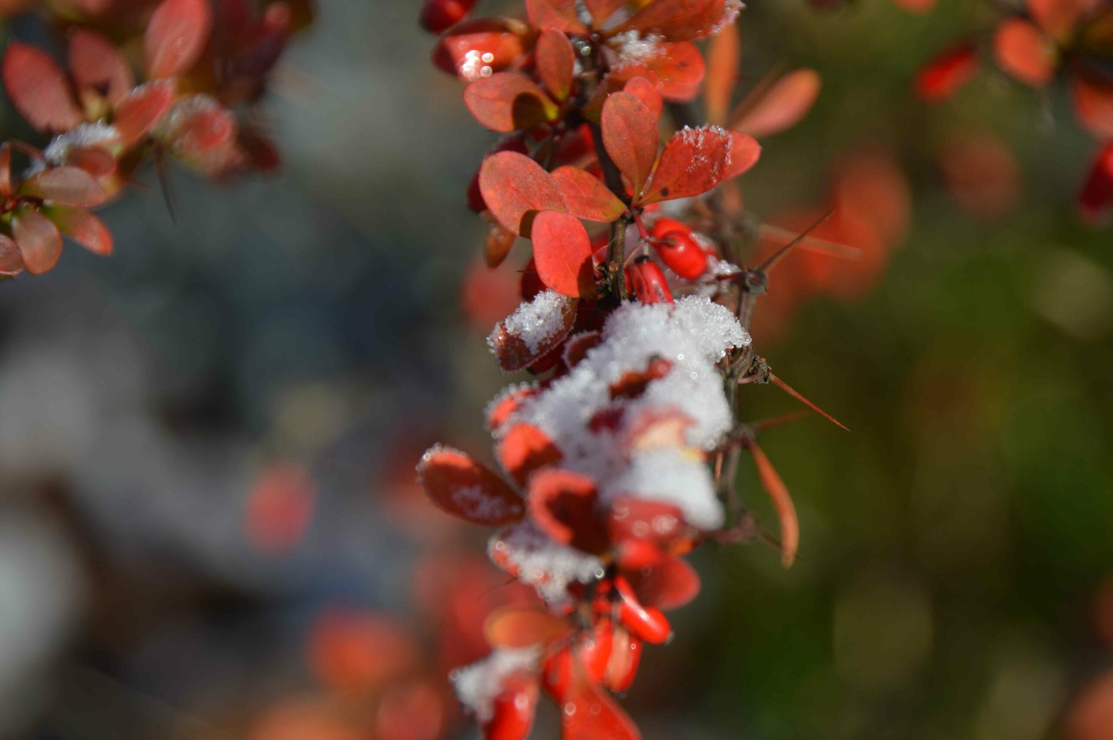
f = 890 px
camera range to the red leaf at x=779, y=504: 0.132 m.
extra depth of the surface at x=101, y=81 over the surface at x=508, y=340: 0.035 m.
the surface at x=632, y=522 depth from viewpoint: 0.102 m.
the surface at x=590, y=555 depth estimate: 0.112 m.
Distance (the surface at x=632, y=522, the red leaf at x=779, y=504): 0.039 m.
